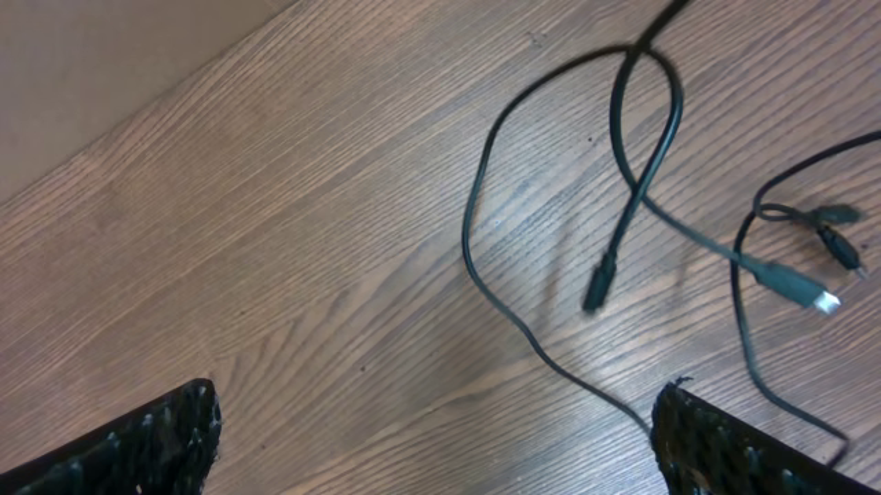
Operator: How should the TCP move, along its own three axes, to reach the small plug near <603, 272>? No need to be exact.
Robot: Right: 5 in; down: 4 in; forward: 10 in
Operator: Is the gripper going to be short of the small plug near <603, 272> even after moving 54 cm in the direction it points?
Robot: No
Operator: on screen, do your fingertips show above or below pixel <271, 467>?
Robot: Above
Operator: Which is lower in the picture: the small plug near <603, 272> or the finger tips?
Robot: The finger tips
